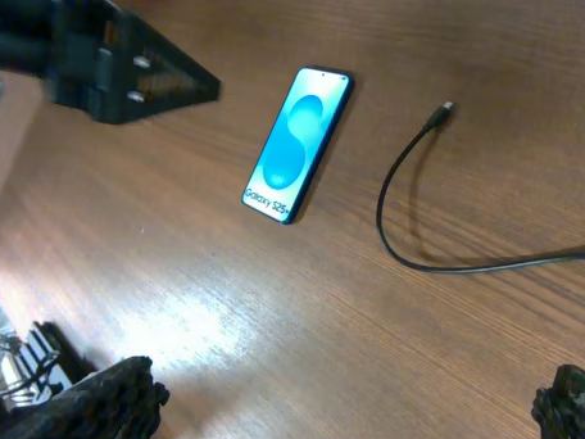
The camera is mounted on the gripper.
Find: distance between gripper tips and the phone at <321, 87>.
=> ~376 mm.
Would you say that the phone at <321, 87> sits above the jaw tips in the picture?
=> Yes.
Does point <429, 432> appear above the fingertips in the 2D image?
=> No.
